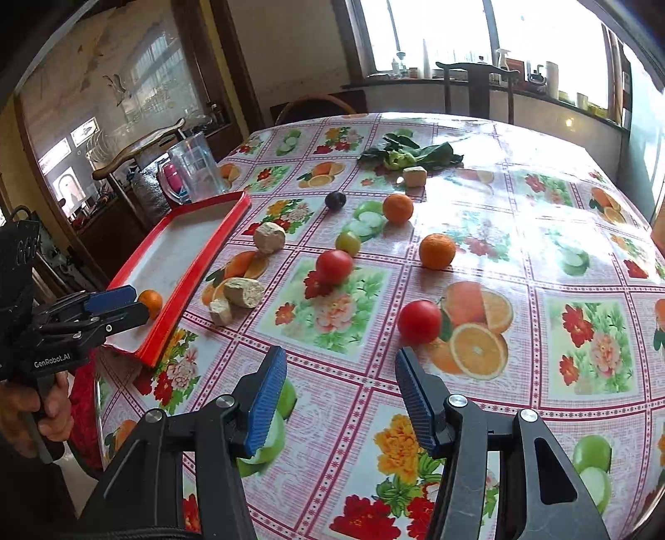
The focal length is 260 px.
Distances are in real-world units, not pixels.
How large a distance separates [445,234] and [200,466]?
279 millimetres

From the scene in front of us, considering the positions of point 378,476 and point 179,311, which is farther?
point 179,311

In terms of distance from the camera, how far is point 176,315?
23.5cm

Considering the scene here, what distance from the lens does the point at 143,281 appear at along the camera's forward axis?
32.5 cm

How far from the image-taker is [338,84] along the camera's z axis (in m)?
1.33

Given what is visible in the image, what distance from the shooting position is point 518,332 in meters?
0.17

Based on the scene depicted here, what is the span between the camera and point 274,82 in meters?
1.40

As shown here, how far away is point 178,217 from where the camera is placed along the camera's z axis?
1.397 feet

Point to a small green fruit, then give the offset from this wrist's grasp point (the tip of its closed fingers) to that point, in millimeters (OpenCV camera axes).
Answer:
(348, 242), offset (8, -79, 118)

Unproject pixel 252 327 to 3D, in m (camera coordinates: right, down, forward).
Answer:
(-0.079, 0.038, 0.222)

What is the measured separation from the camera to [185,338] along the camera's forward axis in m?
0.23

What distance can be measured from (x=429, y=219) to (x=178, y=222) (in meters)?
0.45

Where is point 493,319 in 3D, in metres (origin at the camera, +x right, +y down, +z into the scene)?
(0.125, 0.027, 0.179)

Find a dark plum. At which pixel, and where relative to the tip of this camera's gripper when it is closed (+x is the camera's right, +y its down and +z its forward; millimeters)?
(335,200), offset (-6, -146, 185)

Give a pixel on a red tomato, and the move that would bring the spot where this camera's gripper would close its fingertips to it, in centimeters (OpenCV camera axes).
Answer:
[419, 321], offset (5.4, -1.2, 3.9)

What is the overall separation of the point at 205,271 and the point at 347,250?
189 millimetres

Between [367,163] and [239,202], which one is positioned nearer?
[239,202]

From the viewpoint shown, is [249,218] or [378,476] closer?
[378,476]

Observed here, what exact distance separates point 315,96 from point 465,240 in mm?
1785

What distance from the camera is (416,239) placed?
26.0 centimetres
